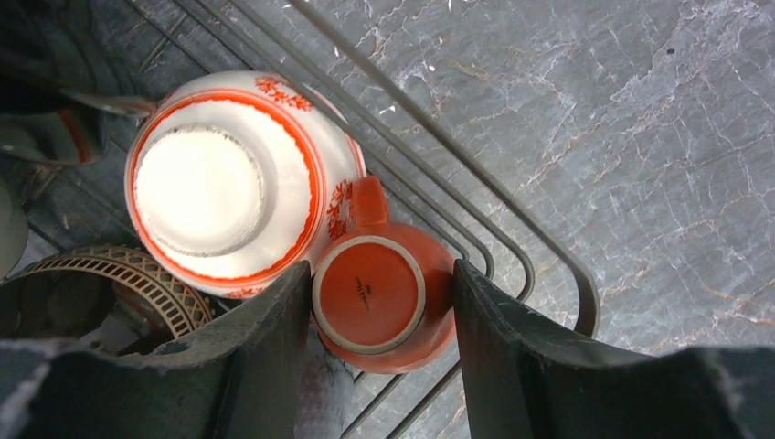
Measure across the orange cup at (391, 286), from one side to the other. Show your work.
Real size ≈ 5.1 cm
Edge pixels: (357, 367), (416, 229)
Size in the image = √((416 - 357)² + (367 - 229)²) = 150 px
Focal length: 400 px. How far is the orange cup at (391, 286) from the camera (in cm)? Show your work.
Distance from the camera = focal length · real size / size in the image = 400 · 5.1 / 150 = 13.6 cm
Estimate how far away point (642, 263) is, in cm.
23.7
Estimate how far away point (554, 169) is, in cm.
22.9
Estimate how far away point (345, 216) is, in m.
0.170
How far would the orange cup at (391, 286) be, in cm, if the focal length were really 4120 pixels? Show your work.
Distance from the camera = focal length · real size / size in the image = 4120 · 5.1 / 150 = 140.1 cm
